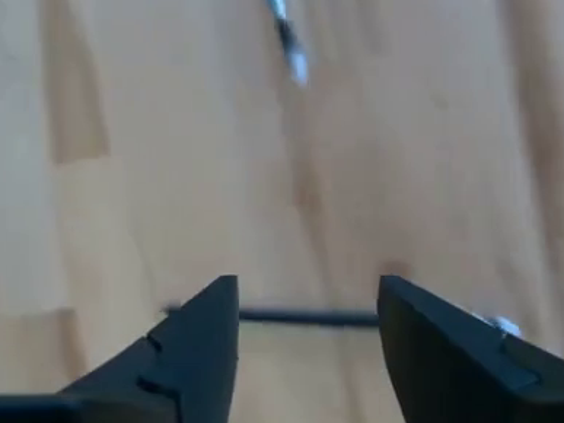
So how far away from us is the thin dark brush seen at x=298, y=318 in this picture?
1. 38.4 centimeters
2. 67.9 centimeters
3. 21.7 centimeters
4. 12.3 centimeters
3

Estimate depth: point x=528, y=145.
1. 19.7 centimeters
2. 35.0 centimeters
1

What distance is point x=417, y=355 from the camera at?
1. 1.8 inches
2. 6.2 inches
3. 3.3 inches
3

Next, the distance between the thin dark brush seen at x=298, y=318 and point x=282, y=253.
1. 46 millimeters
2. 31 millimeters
2

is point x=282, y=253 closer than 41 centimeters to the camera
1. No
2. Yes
2

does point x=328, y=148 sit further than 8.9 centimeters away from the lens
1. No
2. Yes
2

